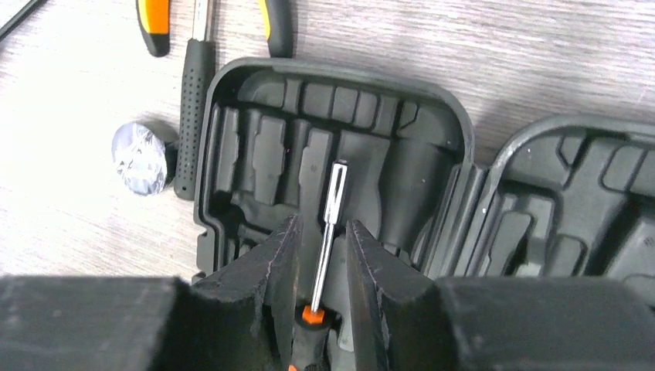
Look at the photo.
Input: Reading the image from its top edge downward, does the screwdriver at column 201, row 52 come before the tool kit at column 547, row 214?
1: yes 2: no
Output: 1
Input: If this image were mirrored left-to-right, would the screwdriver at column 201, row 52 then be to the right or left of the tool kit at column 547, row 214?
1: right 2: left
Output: 1
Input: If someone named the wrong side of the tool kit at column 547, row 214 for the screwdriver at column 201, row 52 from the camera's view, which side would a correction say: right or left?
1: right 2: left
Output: 2
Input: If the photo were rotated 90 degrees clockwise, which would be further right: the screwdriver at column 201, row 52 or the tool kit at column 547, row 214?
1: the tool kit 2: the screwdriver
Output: 2
